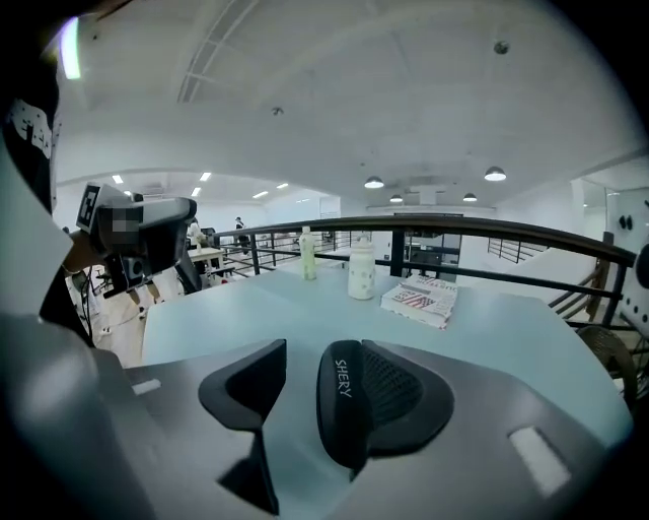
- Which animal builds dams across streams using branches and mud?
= Beavers build dams across streams using branches and mud.
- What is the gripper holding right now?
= The gripper isn't holding anything.
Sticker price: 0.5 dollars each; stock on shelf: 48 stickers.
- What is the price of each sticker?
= 0.5 dollars
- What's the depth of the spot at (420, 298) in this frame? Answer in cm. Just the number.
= 35.5
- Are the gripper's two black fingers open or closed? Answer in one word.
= Open
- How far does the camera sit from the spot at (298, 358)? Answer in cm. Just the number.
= 24.1
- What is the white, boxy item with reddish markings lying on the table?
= It looks like a thick book or a flat box with a printed cover.
